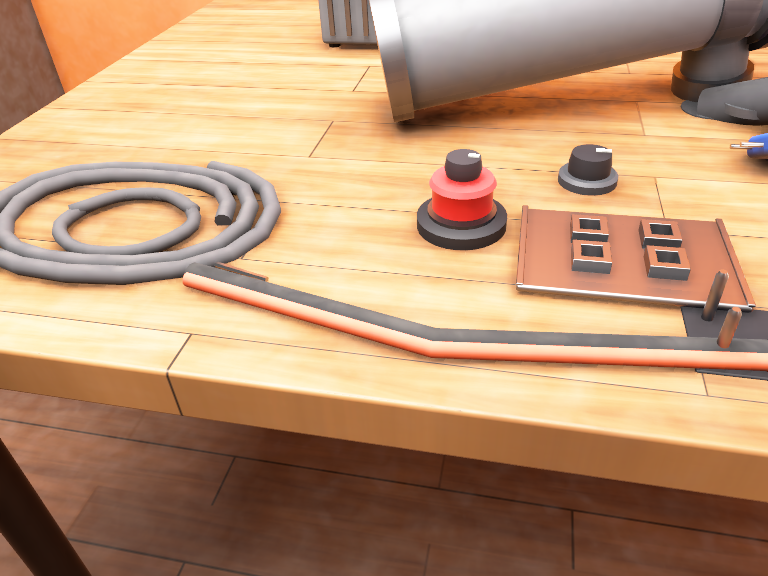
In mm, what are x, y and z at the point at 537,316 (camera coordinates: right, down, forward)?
(141, 26, 578)

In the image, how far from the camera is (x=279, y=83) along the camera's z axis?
1.083 m

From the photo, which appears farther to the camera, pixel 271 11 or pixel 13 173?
pixel 271 11

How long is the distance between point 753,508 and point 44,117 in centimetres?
144.5

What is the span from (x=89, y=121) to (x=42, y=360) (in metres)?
0.553

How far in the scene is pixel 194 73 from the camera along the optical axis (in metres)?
1.143

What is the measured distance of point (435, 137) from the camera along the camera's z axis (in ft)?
2.906

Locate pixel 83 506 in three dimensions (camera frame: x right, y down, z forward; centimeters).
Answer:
(-60.8, 44.2, 127.0)

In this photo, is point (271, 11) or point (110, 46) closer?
point (271, 11)

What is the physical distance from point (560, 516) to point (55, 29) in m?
2.139

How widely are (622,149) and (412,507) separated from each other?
780 mm

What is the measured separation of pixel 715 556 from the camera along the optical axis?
1129mm

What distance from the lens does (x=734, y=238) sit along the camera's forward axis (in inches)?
26.01

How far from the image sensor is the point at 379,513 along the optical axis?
4.027 feet

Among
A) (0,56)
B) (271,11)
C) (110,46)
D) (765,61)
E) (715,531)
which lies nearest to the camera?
(765,61)

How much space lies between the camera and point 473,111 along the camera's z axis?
37.44 inches

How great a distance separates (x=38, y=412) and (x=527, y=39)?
1.346 meters

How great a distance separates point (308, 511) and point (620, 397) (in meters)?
0.887

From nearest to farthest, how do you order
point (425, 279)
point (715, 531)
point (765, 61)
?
point (425, 279)
point (765, 61)
point (715, 531)

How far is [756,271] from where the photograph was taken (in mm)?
615

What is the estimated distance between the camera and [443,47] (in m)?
0.809

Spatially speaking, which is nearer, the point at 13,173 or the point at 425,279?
the point at 425,279

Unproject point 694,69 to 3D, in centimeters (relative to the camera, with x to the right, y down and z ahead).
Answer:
(45.5, -32.0, 91.9)
